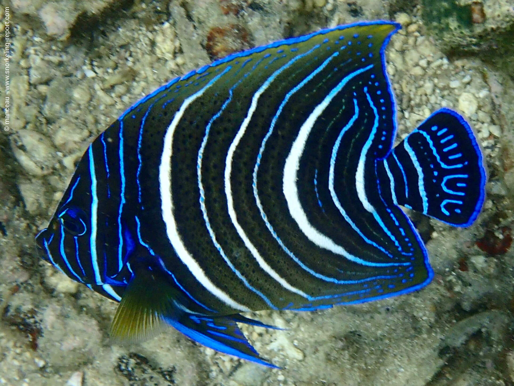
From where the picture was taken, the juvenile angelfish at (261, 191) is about 128 mm away.
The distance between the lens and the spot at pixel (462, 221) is 132 mm.
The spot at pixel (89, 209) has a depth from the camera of 130 mm.
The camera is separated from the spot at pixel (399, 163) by 131 mm.
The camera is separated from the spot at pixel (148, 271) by 134 mm.
